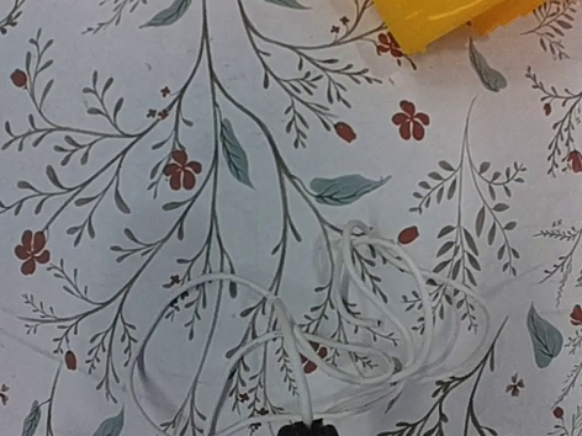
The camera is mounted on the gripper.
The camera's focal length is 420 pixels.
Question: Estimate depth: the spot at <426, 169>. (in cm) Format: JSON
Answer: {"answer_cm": 16.9}

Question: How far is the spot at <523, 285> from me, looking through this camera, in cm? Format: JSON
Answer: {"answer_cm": 17.1}

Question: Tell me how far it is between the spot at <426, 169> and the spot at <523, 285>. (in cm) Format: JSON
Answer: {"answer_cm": 7.2}

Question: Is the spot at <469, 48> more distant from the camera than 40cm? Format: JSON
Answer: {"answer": false}

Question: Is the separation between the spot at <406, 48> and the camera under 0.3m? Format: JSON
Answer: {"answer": true}

